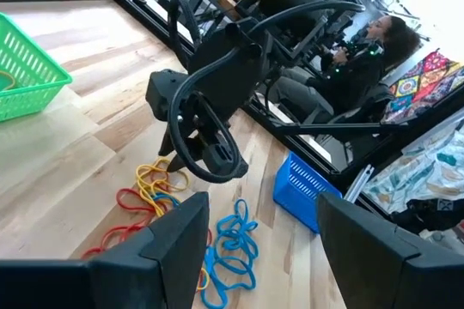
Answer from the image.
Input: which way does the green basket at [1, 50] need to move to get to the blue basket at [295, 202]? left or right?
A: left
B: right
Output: B: right
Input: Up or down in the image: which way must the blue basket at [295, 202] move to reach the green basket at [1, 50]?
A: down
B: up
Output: B: up
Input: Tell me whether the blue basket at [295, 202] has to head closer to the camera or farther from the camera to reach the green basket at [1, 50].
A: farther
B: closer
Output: B: closer
